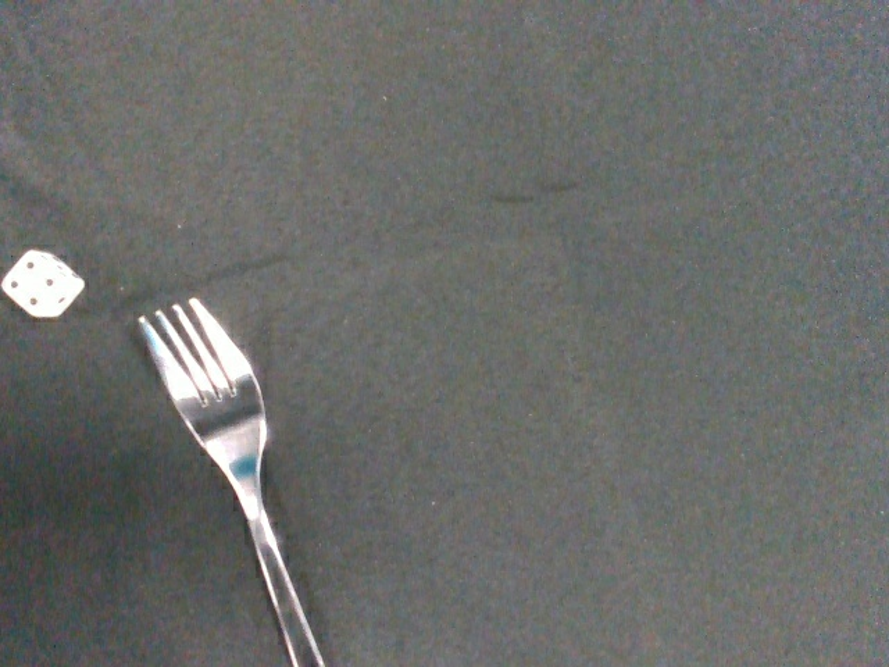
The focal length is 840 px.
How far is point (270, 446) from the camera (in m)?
0.290
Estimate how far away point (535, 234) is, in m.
0.287
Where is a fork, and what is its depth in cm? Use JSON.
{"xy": [221, 418], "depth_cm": 29.0}
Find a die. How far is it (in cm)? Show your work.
Pixel: (42, 284)
Edge pixels: (17, 263), (68, 307)
Span in pixels = √((68 - 17)² + (307 - 263)²) = 67 px
Real span ≈ 2.3 cm
Distance from the camera = focal length · real span / span in pixels = 840 · 2.3 / 67 = 28.8 cm
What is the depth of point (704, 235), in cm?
28.5
